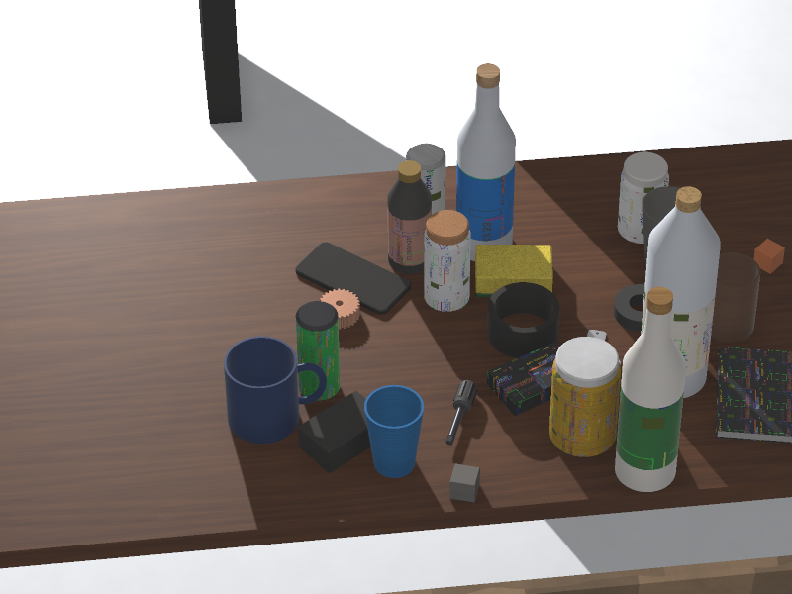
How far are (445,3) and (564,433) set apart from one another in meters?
1.88

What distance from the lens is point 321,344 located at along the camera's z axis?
3.42 m

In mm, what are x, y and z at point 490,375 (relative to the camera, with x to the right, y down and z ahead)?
(121, 100, 3499)

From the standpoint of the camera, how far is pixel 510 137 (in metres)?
3.56

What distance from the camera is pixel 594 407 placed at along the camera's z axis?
335.9 cm

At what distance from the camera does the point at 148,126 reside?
4.88 m

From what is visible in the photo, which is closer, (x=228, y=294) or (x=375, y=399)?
(x=375, y=399)

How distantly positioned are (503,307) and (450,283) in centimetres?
7.8

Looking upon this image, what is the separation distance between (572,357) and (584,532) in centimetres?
88.7

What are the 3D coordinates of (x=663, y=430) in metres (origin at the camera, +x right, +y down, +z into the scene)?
(0.323, 0.161, 3.312)

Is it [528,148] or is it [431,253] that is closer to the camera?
[431,253]

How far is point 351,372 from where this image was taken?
11.601ft

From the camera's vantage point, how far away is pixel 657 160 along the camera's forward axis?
11.981 ft

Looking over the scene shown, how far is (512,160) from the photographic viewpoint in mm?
3583

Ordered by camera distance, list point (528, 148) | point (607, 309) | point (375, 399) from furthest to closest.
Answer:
point (528, 148) > point (607, 309) > point (375, 399)

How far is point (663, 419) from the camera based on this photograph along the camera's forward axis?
3297 mm

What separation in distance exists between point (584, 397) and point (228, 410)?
0.45m

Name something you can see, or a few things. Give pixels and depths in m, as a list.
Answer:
- screwdriver [461,406]: 3.469 m
